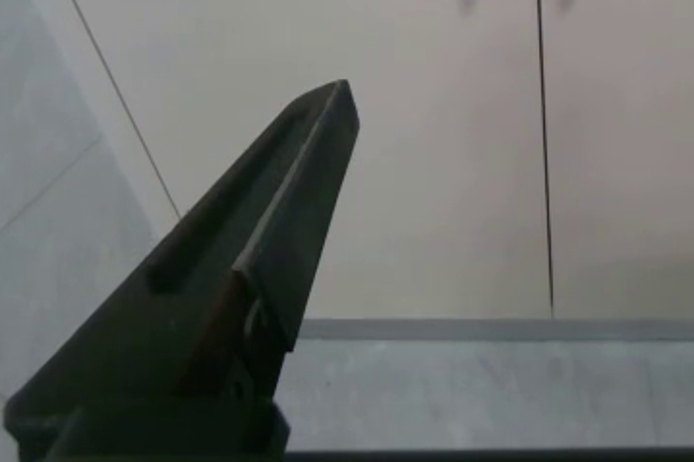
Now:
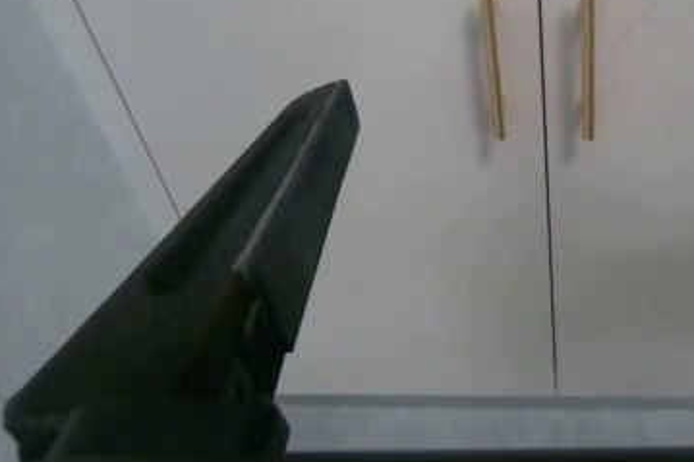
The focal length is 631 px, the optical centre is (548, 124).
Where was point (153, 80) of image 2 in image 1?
out of view
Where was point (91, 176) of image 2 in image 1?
[10, 22]
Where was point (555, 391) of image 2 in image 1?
[551, 314]
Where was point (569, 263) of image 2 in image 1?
[566, 148]
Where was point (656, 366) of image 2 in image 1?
[664, 282]
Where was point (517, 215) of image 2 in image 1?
[505, 83]
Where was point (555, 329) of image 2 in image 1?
[550, 234]
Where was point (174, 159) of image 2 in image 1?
[110, 9]
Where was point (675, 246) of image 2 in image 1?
[688, 125]
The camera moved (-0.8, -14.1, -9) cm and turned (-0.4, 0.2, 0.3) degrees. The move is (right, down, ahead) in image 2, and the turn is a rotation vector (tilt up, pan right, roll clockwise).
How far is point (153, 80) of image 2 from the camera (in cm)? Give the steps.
Same point in image 1: out of view, so can't triangulate
Depth ≈ 59.3 cm
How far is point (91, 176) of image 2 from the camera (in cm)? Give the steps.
Same point in image 1: (10, 22)
Lens distortion: too large to triangulate
Depth ≈ 61.9 cm
